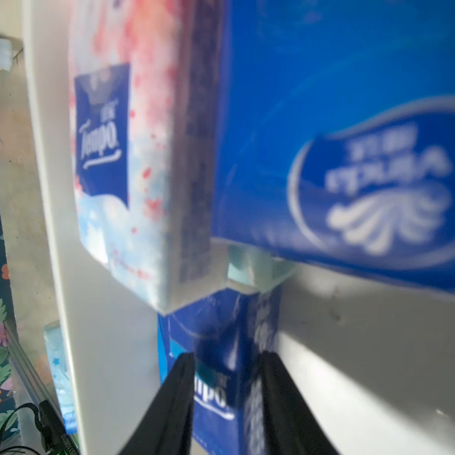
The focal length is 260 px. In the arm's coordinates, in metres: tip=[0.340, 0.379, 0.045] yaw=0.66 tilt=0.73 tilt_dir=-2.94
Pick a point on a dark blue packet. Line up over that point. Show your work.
Dark blue packet: pixel (214, 322)
Spot straight below the gripper: (217, 369)
Gap right in the image ≈ 0.003 m
Gap up in the image ≈ 0.020 m
Image right, in the arm's axes = (cos(yaw), sin(yaw)) = (cos(0.66), sin(0.66)) = (0.790, 0.613)
Image up, in the arm's axes = (-sin(yaw), cos(yaw)) = (-0.613, 0.790)
Move = gap right × image right + gap up × image up = 0.003 × (0.790, 0.613) + 0.020 × (-0.613, 0.790) = (-0.010, 0.018) m
Goal = tip + move = (0.340, 0.379) + (-0.010, 0.018) = (0.330, 0.397) m
Length of the move = √((-0.010)² + 0.018²) = 0.021 m
Lined up before moving (within 0.02 m)? 0.021 ≥ 0.02, so no
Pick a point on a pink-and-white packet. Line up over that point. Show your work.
Pink-and-white packet: pixel (119, 158)
Spot straight below the gripper: (217, 369)
Gap right in the image ≈ 0.001 m
Gap up in the image ≈ 0.069 m
Image right, in the arm's axes = (cos(yaw), sin(yaw)) = (cos(0.66), sin(0.66)) = (0.790, 0.613)
Image up, in the arm's axes = (-sin(yaw), cos(yaw)) = (-0.613, 0.790)
Move = gap right × image right + gap up × image up = 0.001 × (0.790, 0.613) + 0.069 × (-0.613, 0.790) = (-0.042, 0.055) m
Goal = tip + move = (0.340, 0.379) + (-0.042, 0.055) = (0.298, 0.434) m
Length of the move = √((-0.042)² + 0.055²) = 0.069 m
Lined up before moving (within 0.02 m)? 0.069 ≥ 0.02, so no
